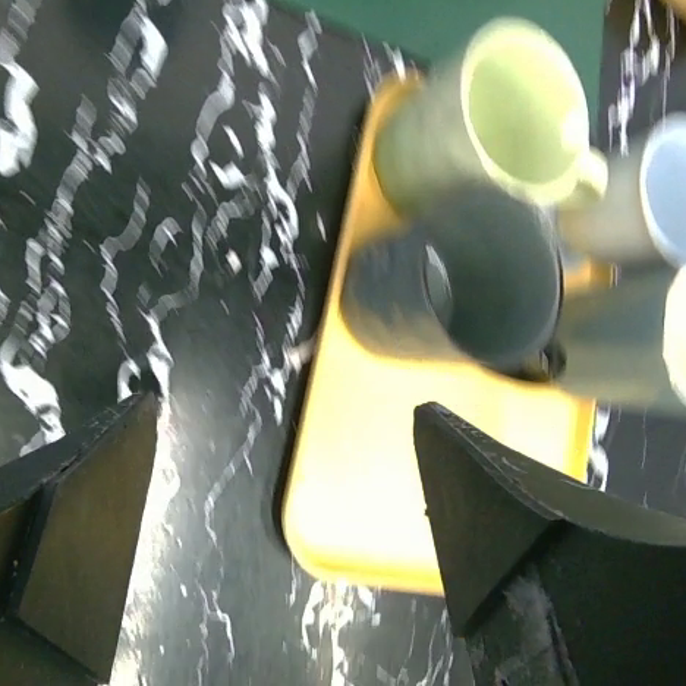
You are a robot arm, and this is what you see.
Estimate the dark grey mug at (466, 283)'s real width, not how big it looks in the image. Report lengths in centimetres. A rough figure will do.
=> Roughly 11 centimetres.
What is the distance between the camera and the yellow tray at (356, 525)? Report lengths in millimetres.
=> Roughly 334 millimetres.
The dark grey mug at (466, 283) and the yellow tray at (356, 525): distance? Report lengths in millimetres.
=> Roughly 158 millimetres.
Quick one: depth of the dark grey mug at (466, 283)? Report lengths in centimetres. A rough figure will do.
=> Roughly 35 centimetres.
